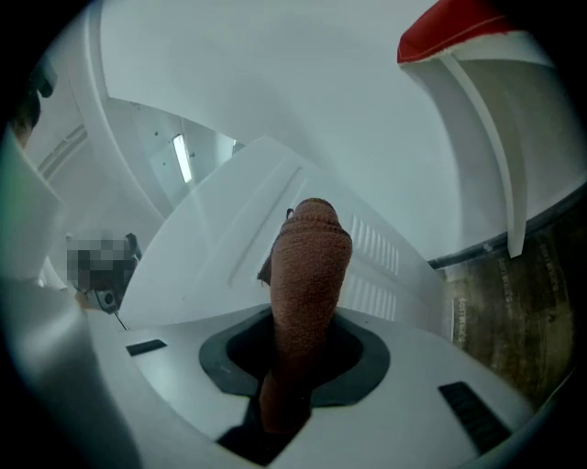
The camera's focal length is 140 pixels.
[request] Is the camera more than 9 cm away from point (289,191)?
A: No
B: Yes
[reply] B
[request] If I'm looking through this camera, how far away is point (349,172)?
A: 242 cm
B: 33 cm
C: 64 cm
D: 125 cm
[reply] B
[request] Work out whether point (233,116) or point (252,210) is the more distant one.
A: point (233,116)
B: point (252,210)
[reply] A
